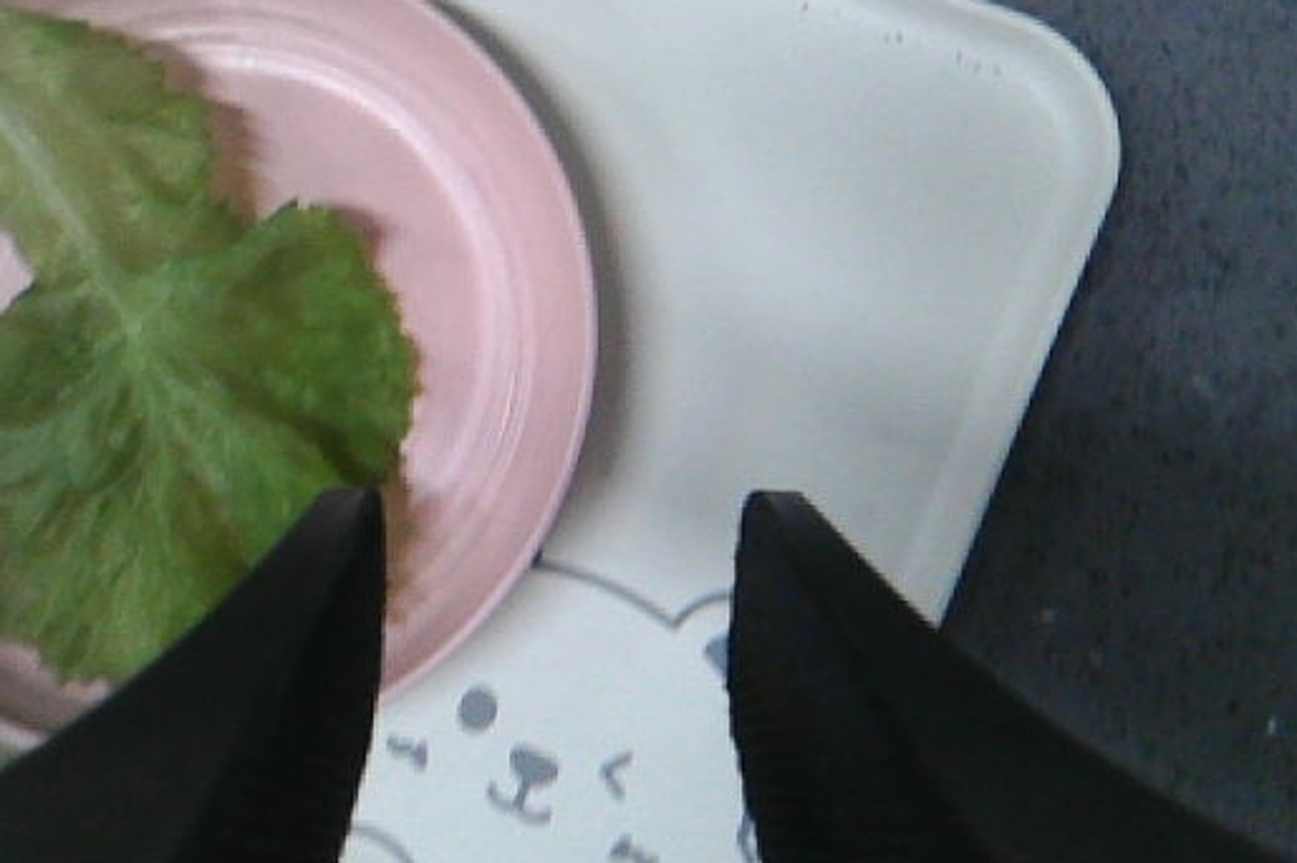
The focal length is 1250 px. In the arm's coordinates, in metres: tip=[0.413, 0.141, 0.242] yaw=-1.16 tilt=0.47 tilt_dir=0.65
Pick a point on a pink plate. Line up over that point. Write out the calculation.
Pink plate: at (367, 109)
Spot straight below the gripper: (636, 462)
Offset right in the picture: about -0.068 m
Offset up in the picture: about 0.086 m
Picture right, in the arm's axes = (cos(yaw), sin(yaw)) = (cos(-1.16), sin(-1.16)) = (0.399, -0.917)
Picture up, in the arm's axes = (-sin(yaw), cos(yaw)) = (0.917, 0.399)
Move = offset right * picture right + offset up * picture up = -0.068 * (0.399, -0.917) + 0.086 * (0.917, 0.399) = (0.052, 0.097) m
New position = tip + move = (0.413, 0.141) + (0.052, 0.097) = (0.465, 0.238) m
Distance to move = sqrt(0.052^2 + 0.097^2) = 0.110 m
Already lined up (within 0.02 m)? 0.110 >= 0.02, so no
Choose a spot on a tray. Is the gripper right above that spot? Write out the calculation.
Tray: at (844, 165)
Spot straight below the gripper: (636, 462)
Offset right in the picture: about 0.050 m
Offset up in the picture: about 0.072 m
Picture right, in the arm's axes = (cos(yaw), sin(yaw)) = (cos(-1.16), sin(-1.16)) = (0.399, -0.917)
Picture up, in the arm's axes = (-sin(yaw), cos(yaw)) = (0.917, 0.399)
Move = offset right * picture right + offset up * picture up = 0.050 * (0.399, -0.917) + 0.072 * (0.917, 0.399) = (0.086, -0.017) m
New position = tip + move = (0.413, 0.141) + (0.086, -0.017) = (0.499, 0.124) m
Distance to move = sqrt(0.086^2 + (-0.017)^2) = 0.088 m
Lined up (within 0.02 m)? 0.088 >= 0.02, so no
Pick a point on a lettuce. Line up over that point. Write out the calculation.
Lettuce: at (198, 367)
Spot straight below the gripper: (636, 462)
Offset right in the picture: about -0.100 m
Offset up in the picture: about 0.022 m
Picture right, in the arm's axes = (cos(yaw), sin(yaw)) = (cos(-1.16), sin(-1.16)) = (0.399, -0.917)
Picture up, in the arm's axes = (-sin(yaw), cos(yaw)) = (0.917, 0.399)
Move = offset right * picture right + offset up * picture up = -0.100 * (0.399, -0.917) + 0.022 * (0.917, 0.399) = (-0.020, 0.100) m
New position = tip + move = (0.413, 0.141) + (-0.020, 0.100) = (0.393, 0.241) m
Distance to move = sqrt((-0.020)^2 + 0.100^2) = 0.102 m
Already lined up (within 0.02 m)? 0.102 >= 0.02, so no
